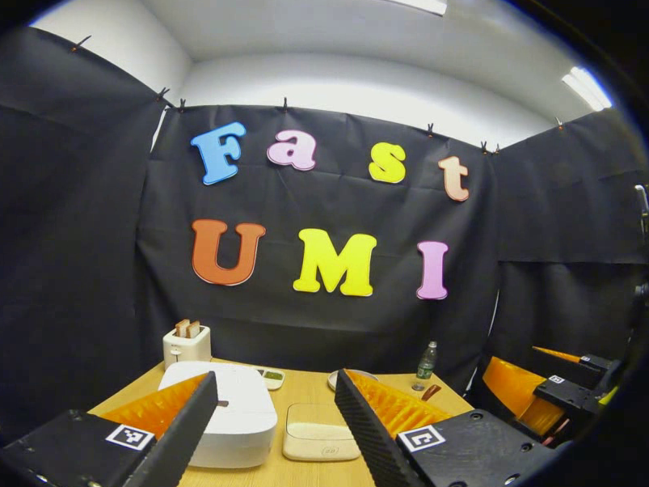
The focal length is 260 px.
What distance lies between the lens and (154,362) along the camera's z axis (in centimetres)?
84.7

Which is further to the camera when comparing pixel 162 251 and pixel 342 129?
pixel 342 129

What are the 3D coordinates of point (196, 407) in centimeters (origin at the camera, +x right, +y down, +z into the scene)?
(-5.6, 8.6, 8.5)

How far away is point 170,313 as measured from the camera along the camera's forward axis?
90.1cm

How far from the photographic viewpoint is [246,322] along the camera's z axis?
0.961m

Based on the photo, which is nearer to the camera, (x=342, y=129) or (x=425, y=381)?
(x=425, y=381)

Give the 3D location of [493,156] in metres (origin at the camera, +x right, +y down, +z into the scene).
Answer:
(0.955, -0.559, 1.133)

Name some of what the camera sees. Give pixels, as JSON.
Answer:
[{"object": "wooden table", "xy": [288, 482]}]

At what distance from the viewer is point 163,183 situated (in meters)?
0.941

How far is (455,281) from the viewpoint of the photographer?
104.7cm

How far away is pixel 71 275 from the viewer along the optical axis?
1.771 ft

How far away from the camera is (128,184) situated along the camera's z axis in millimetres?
791

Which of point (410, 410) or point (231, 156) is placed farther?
point (231, 156)

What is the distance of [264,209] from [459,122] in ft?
4.194

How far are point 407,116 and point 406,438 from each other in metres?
1.540

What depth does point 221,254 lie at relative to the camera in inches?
38.81

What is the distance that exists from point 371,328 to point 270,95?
1416 mm

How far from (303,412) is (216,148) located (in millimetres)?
1202
